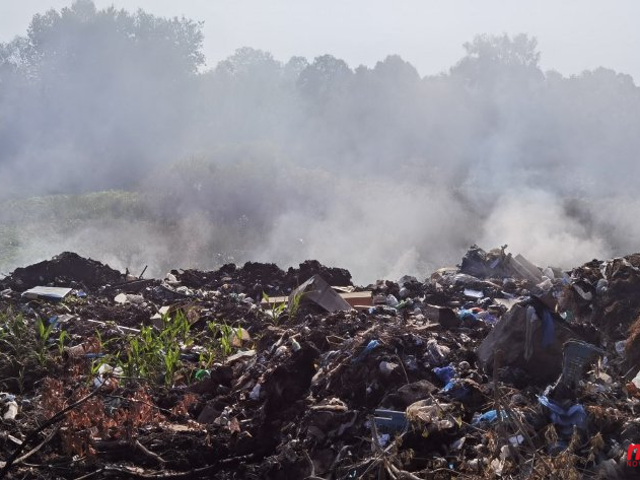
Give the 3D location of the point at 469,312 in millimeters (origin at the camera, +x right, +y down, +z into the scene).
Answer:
(1467, 716, 6313)

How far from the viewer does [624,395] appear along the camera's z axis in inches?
149

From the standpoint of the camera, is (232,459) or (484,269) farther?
(484,269)

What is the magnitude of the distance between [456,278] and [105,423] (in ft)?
19.5

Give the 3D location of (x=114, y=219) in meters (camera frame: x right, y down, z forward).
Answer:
(-5.32, -0.52, 15.55)

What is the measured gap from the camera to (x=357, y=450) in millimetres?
3419

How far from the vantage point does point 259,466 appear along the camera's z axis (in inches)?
134

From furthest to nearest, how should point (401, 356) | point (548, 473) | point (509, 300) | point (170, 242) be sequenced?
point (170, 242), point (509, 300), point (401, 356), point (548, 473)

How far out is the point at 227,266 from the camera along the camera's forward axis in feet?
31.2

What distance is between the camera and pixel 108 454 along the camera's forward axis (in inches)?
135

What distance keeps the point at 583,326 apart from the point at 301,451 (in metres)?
2.46

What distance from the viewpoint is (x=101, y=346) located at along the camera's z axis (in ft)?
16.9

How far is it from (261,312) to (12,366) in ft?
9.12

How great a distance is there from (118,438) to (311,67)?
2344cm

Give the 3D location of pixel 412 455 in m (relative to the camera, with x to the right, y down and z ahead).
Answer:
(0.45, 1.06, 3.10)

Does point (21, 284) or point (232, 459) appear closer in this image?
point (232, 459)

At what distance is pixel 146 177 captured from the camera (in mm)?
19631

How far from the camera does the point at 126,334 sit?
19.4ft

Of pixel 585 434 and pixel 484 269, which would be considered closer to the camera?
pixel 585 434

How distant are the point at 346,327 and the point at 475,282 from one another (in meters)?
3.49

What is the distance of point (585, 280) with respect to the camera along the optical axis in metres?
6.22

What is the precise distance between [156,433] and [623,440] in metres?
2.53

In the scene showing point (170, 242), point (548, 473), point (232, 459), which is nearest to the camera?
point (548, 473)
